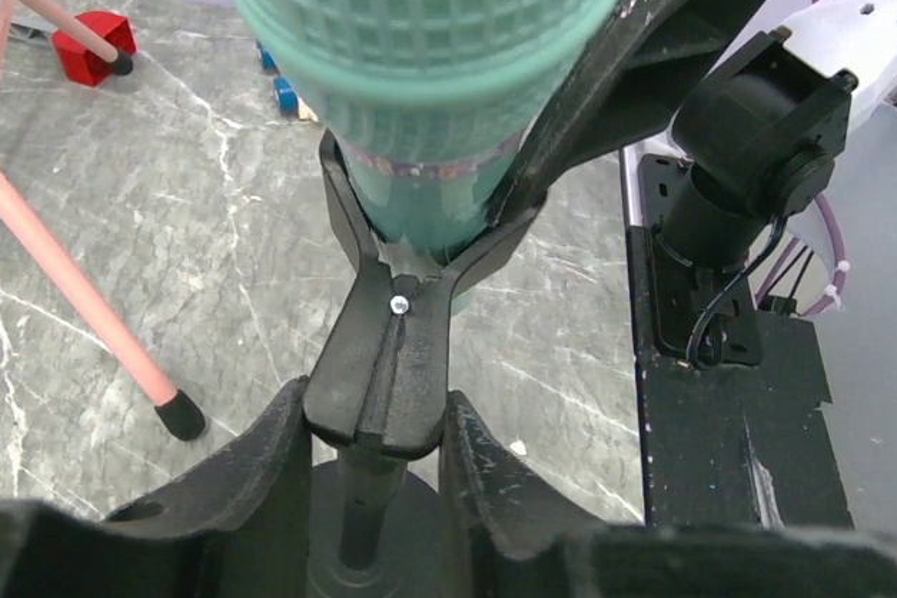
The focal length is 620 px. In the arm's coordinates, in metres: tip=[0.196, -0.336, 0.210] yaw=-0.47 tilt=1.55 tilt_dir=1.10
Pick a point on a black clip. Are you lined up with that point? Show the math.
Black clip: at (379, 375)
Where the gripper would land, going straight down: (385, 401)
Gap right in the picture ≈ -0.002 m
Gap up in the picture ≈ -0.004 m
Picture right, in the arm's axes = (cos(yaw), sin(yaw)) = (cos(-0.47), sin(-0.47)) = (0.892, -0.453)
Picture up, in the arm's axes = (-sin(yaw), cos(yaw)) = (0.453, 0.892)
Move = gap right × picture right + gap up × picture up = -0.002 × (0.892, -0.453) + (-0.004) × (0.453, 0.892) = (-0.004, -0.003) m
Target = tip + move = (0.196, -0.336) + (-0.004, -0.003) = (0.192, -0.339) m
Length of the move = √((-0.004)² + (-0.003)²) = 0.005 m
Lined up (within 0.02 m)? 0.005 < 0.02, so yes
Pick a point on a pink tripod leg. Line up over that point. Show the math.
Pink tripod leg: at (178, 411)
Where the gripper would land, going straight down: (385, 401)
Gap right in the picture ≈ -0.112 m
Gap up in the picture ≈ 0.090 m
Picture right, in the arm's axes = (cos(yaw), sin(yaw)) = (cos(-0.47), sin(-0.47)) = (0.892, -0.453)
Picture up, in the arm's axes = (-sin(yaw), cos(yaw)) = (0.453, 0.892)
Move = gap right × picture right + gap up × picture up = -0.112 × (0.892, -0.453) + 0.090 × (0.453, 0.892) = (-0.059, 0.131) m
Target = tip + move = (0.196, -0.336) + (-0.059, 0.131) = (0.137, -0.205) m
Length of the move = √((-0.059)² + 0.131²) = 0.144 m
Lined up to begin with (within 0.02 m)? 0.144 ≥ 0.02, so no
